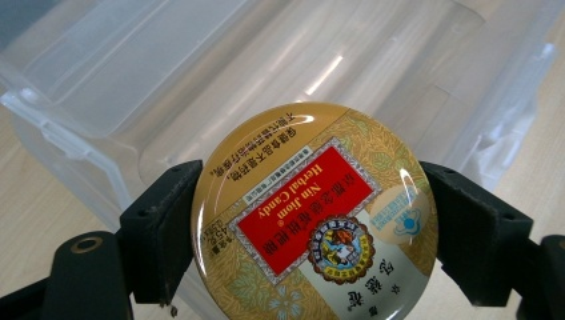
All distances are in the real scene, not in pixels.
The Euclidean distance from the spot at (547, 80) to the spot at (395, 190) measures 0.265 m.
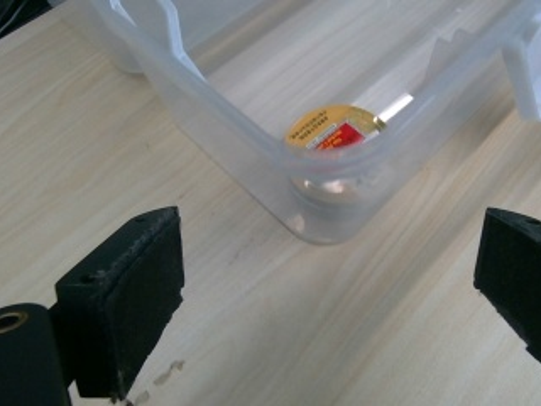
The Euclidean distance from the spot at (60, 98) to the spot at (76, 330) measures 0.296 m.
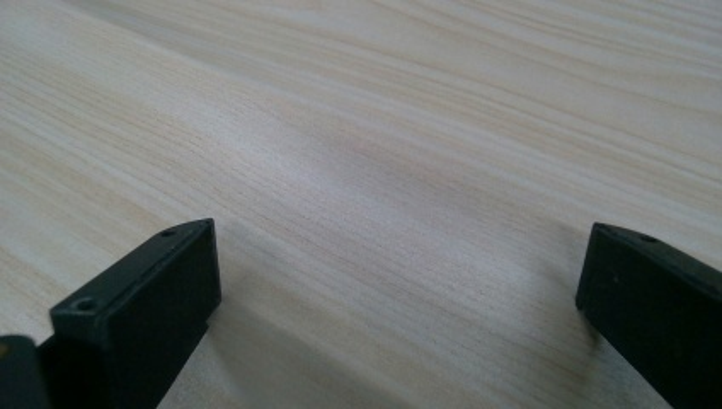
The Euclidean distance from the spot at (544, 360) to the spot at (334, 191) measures 0.092 m.
